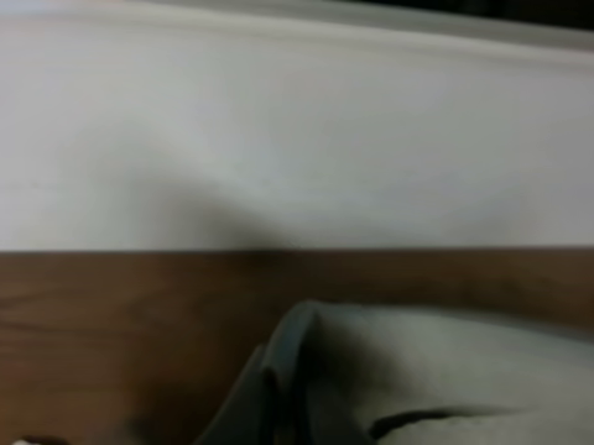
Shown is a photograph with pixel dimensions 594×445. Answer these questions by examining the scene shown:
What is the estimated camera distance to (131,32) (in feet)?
1.22

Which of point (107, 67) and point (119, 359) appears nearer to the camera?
point (107, 67)

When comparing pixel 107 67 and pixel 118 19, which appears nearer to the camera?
pixel 118 19

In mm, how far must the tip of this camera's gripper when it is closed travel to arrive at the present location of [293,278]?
547

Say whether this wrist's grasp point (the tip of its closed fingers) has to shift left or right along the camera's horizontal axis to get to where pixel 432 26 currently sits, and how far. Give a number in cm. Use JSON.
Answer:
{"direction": "right", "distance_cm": 14.4}

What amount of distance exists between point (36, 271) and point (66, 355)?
145 mm

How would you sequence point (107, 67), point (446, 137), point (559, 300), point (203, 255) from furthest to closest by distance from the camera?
1. point (559, 300)
2. point (203, 255)
3. point (446, 137)
4. point (107, 67)

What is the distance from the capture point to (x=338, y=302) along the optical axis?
626 millimetres

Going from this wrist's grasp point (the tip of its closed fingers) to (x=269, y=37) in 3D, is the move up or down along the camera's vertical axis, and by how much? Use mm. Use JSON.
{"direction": "up", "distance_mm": 217}

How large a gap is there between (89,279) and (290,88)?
0.40 metres

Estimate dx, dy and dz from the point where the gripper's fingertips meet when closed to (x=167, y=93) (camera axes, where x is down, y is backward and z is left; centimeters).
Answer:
(-17.2, -33.0, 13.5)

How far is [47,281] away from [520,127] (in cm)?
68.6

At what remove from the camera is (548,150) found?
1.897 ft

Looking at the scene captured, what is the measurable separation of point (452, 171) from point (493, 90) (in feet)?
0.42

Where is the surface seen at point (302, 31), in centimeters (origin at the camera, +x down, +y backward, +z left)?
(-18.9, -39.6, -0.5)

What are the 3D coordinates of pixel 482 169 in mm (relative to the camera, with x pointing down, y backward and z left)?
(-77, -590, -268)

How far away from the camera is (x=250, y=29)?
1.268 ft

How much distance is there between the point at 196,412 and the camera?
1.604 feet

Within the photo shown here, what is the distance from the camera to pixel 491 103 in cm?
49.8

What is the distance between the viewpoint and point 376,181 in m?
0.57

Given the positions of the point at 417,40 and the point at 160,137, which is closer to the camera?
the point at 417,40

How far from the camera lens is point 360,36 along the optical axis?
408 millimetres

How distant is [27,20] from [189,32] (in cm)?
14.2

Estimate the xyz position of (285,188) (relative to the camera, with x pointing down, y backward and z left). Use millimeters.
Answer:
(-47, -559, 17)

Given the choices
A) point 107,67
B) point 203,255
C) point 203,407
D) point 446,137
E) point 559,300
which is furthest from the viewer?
point 559,300

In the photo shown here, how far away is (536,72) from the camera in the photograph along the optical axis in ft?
1.55

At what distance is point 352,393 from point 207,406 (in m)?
0.41
